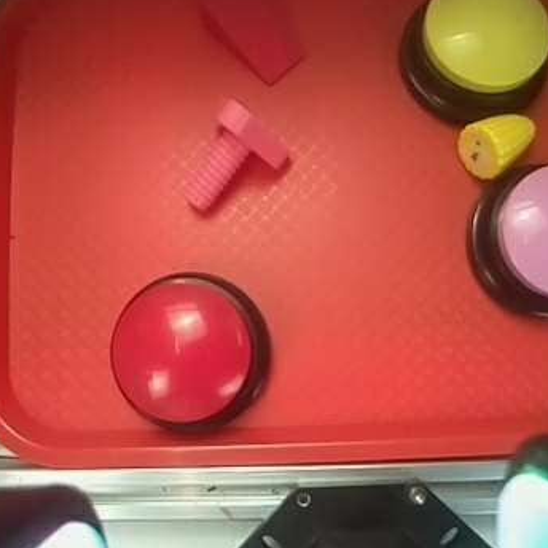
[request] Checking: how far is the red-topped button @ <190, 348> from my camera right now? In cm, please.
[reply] 25.7 cm.
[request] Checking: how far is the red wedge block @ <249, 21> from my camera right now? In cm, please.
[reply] 30.1 cm.
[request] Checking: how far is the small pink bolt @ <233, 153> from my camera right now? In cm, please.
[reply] 28.5 cm.
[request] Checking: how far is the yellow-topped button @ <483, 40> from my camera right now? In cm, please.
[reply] 27.8 cm.
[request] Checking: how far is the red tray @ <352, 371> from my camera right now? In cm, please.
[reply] 29.4 cm.
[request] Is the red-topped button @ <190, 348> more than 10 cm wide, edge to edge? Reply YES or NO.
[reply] NO.
